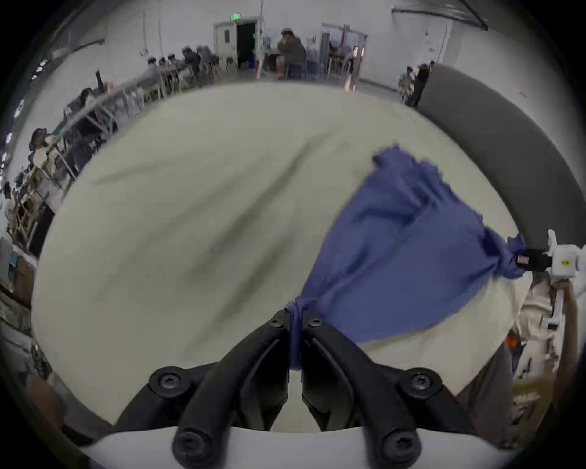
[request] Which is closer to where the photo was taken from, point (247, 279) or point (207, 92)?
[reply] point (247, 279)
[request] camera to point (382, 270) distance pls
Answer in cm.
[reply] 19.6 centimetres
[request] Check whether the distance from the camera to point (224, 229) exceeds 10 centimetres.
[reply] yes
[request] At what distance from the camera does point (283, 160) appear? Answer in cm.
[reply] 32.1 centimetres
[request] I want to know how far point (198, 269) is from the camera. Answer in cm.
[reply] 19.6 centimetres
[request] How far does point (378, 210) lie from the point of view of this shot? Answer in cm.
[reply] 25.4 centimetres
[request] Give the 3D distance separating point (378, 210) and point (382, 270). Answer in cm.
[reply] 10.5 centimetres
